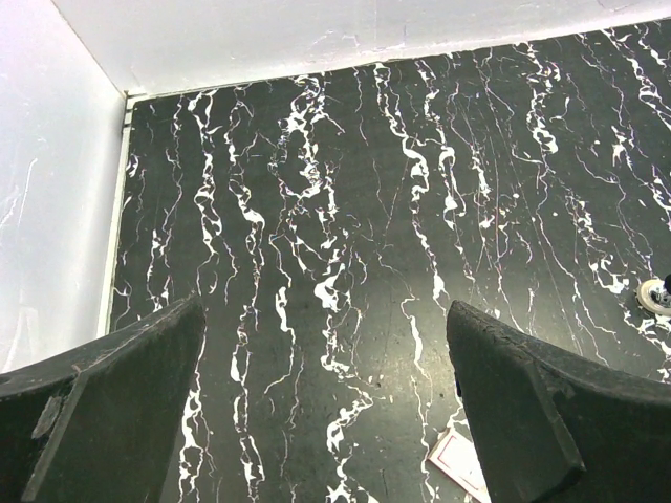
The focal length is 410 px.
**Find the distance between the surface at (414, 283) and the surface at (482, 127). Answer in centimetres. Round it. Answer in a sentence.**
The distance is about 24 cm.

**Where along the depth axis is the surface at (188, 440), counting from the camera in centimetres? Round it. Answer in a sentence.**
That's 42 cm.

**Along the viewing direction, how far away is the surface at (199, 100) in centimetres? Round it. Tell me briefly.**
61 cm.

